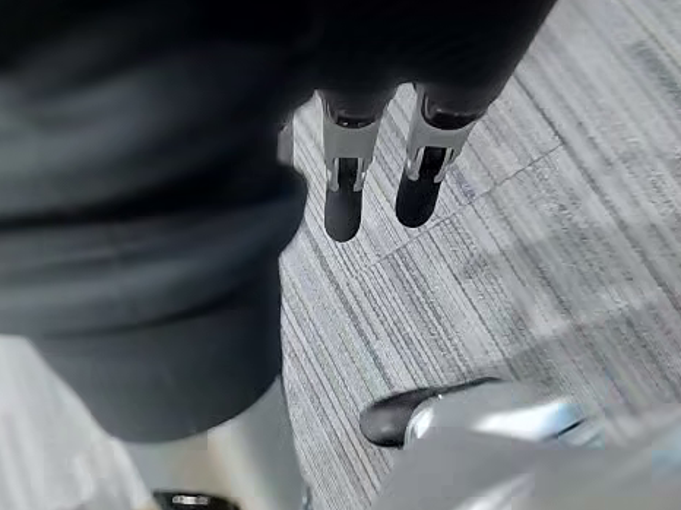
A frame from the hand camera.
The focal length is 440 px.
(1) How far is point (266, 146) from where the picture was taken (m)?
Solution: 0.064 m
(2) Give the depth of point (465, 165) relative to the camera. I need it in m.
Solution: 0.609 m
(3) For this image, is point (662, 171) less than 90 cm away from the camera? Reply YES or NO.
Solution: YES
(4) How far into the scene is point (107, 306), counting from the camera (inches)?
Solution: 2.4 in
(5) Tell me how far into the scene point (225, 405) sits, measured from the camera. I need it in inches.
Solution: 3.1 in
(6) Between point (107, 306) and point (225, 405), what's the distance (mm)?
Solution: 30 mm
